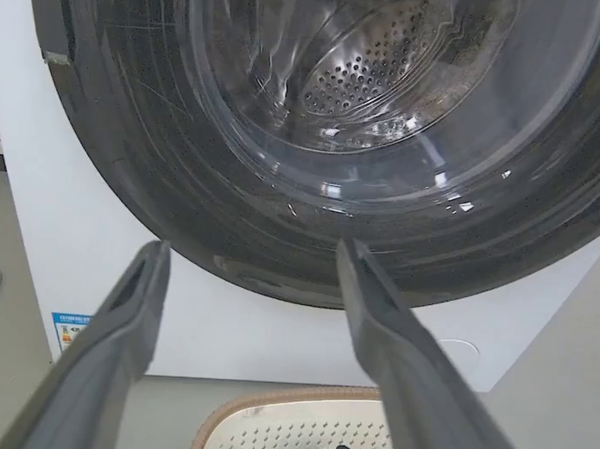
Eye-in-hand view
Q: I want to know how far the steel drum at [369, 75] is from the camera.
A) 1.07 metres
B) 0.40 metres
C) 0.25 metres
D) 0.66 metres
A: B) 0.40 metres
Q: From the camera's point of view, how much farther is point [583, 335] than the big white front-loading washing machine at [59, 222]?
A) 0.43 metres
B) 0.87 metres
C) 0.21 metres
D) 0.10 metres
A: A) 0.43 metres
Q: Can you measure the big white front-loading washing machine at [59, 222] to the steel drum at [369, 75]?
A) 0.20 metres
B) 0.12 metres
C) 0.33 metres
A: C) 0.33 metres
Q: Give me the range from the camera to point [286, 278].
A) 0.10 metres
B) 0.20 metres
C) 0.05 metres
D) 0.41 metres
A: D) 0.41 metres
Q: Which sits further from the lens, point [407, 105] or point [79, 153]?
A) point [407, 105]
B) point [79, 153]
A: A) point [407, 105]
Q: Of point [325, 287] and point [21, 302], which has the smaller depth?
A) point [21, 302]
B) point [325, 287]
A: B) point [325, 287]
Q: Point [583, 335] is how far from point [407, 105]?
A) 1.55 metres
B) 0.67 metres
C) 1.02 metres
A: B) 0.67 metres
